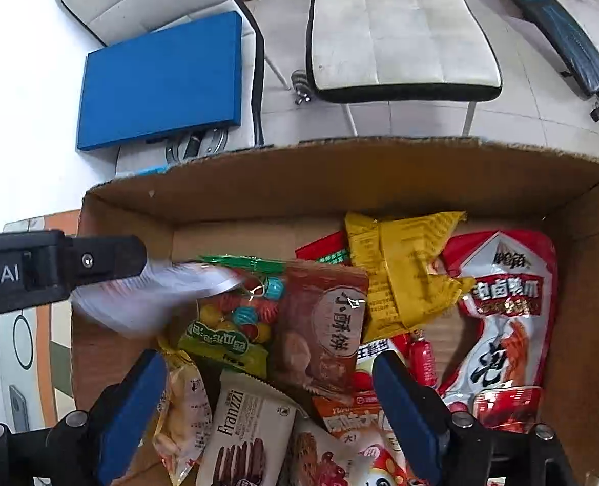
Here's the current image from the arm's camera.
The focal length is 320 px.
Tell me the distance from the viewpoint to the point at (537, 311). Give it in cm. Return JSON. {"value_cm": 17}
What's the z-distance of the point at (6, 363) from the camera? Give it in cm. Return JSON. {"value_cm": 38}
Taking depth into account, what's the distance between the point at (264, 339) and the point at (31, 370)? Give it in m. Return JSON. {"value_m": 0.46}
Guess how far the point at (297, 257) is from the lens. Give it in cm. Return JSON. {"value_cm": 24}
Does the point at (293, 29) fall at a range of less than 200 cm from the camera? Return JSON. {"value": true}
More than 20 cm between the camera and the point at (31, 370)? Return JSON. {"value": true}
